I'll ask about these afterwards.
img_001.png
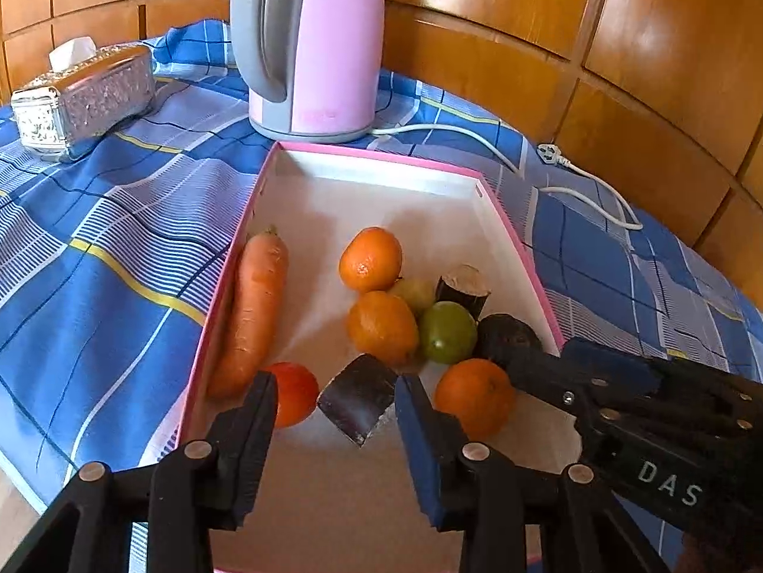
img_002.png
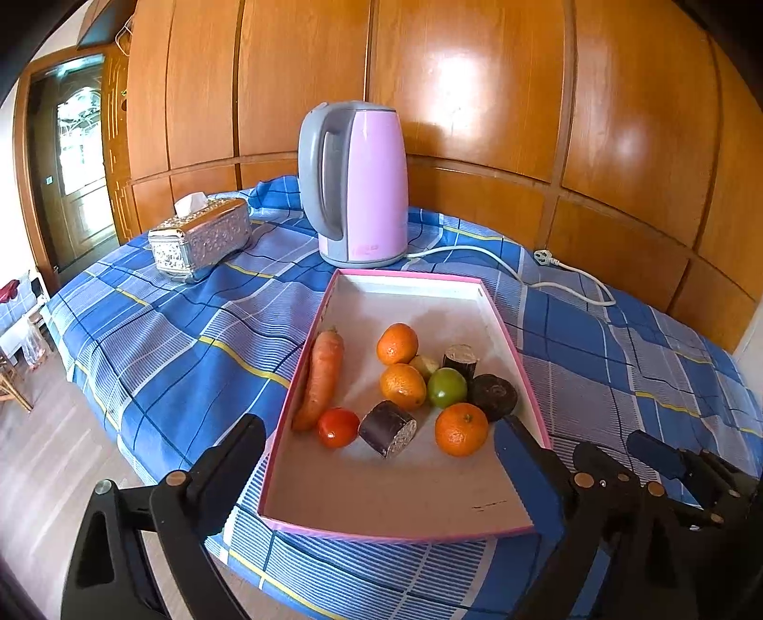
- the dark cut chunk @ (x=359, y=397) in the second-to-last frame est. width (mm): 32
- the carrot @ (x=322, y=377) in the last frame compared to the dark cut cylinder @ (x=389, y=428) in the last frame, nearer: dark cut cylinder
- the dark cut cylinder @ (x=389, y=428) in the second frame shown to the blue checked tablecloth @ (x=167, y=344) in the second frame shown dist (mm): 277
